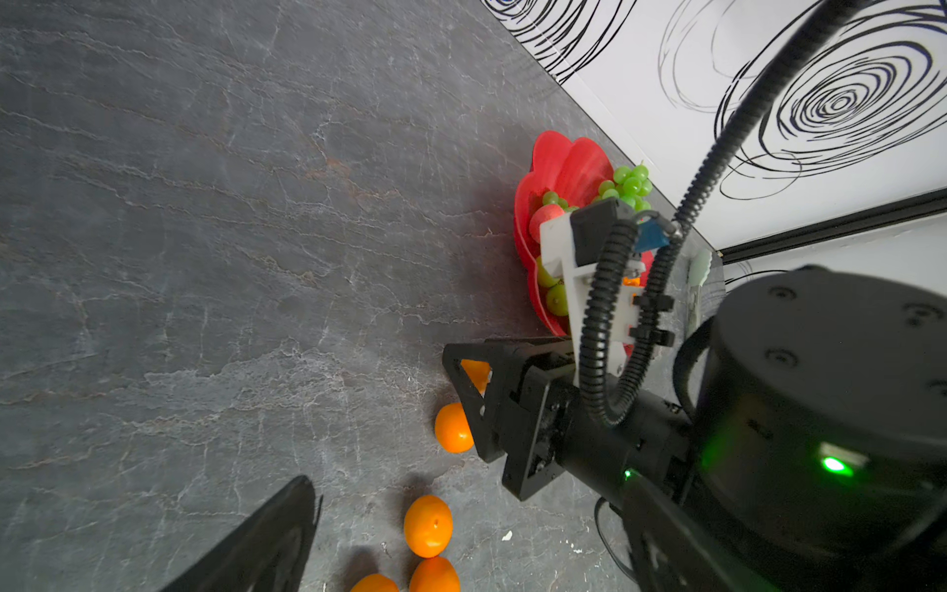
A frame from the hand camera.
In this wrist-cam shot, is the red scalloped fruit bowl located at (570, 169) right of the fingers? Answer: Yes
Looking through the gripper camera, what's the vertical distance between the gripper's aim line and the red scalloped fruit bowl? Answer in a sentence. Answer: From the hand camera's perspective, the red scalloped fruit bowl is offset from the gripper centerline by 4.0 centimeters up.
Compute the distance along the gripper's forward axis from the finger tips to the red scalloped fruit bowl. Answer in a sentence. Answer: The remaining forward travel before the fingers are even with the red scalloped fruit bowl is 35.0 centimeters.
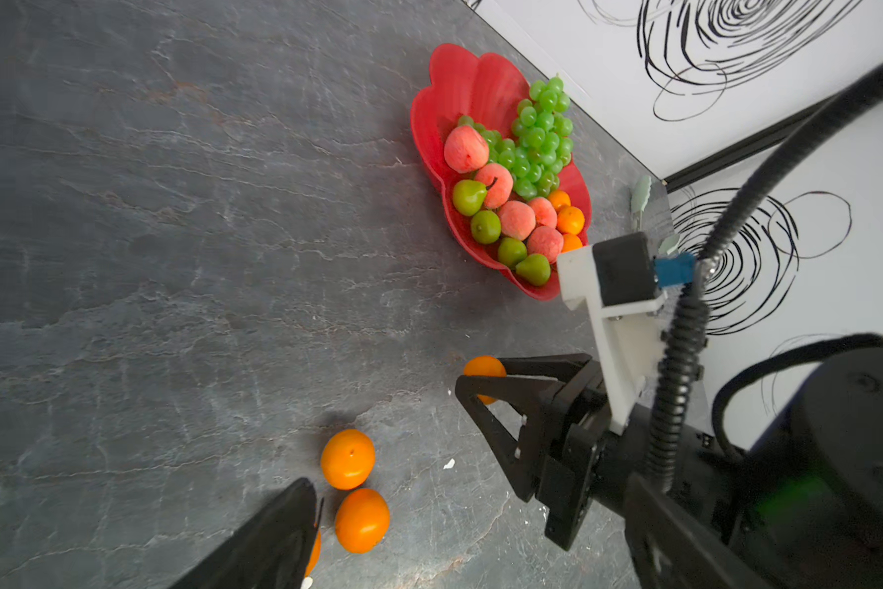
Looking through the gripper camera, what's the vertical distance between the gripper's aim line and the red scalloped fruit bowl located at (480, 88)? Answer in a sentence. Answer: From the hand camera's perspective, the red scalloped fruit bowl is offset from the gripper centerline by 11.8 centimeters up.
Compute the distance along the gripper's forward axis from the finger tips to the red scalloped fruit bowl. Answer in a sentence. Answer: The remaining forward travel before the fingers are even with the red scalloped fruit bowl is 35.8 centimeters.
